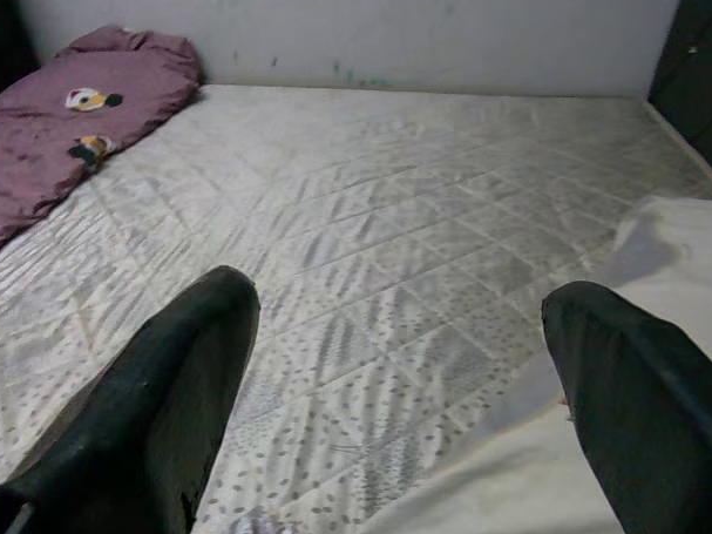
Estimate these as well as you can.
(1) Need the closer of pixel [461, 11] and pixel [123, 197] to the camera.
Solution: pixel [123, 197]
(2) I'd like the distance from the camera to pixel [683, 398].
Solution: 0.063 m
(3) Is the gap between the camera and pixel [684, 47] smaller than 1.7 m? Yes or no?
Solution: yes
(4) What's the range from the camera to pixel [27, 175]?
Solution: 0.917 m
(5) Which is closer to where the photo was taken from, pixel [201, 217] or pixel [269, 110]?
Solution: pixel [201, 217]
